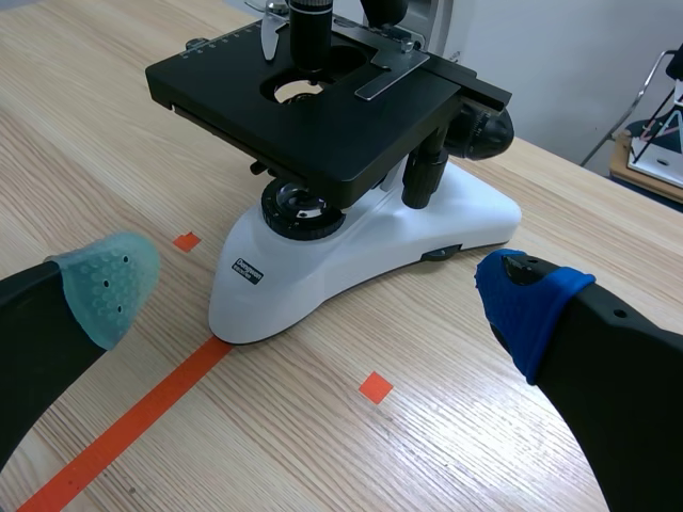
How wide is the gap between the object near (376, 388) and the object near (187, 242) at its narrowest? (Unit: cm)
19.7 cm
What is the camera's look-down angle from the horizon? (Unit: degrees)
52°
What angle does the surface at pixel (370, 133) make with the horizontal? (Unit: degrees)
2°
